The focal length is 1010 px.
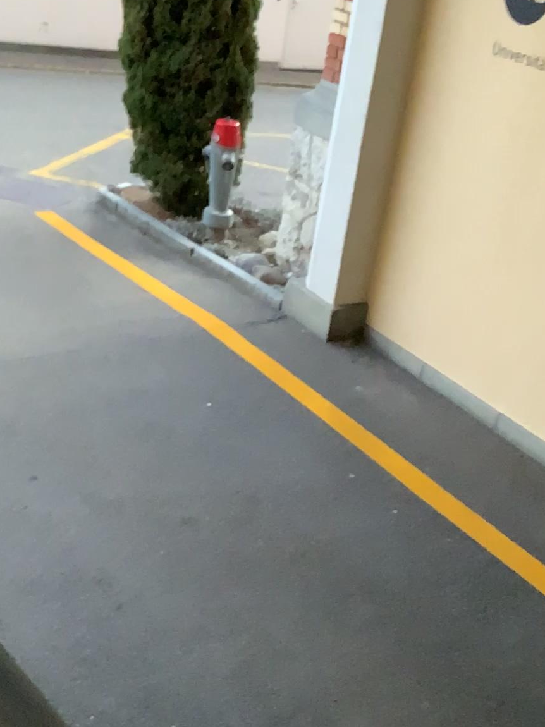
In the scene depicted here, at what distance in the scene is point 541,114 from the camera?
4.88 meters

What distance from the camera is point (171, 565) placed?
12.6 feet

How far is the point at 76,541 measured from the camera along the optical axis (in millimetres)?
3878

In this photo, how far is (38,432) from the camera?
181 inches

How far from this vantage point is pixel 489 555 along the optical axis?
13.7 feet

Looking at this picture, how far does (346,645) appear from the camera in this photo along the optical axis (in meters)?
3.57

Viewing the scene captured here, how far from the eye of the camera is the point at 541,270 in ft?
16.2

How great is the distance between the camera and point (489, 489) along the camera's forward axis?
15.2 ft

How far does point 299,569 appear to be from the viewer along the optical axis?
3.94 m
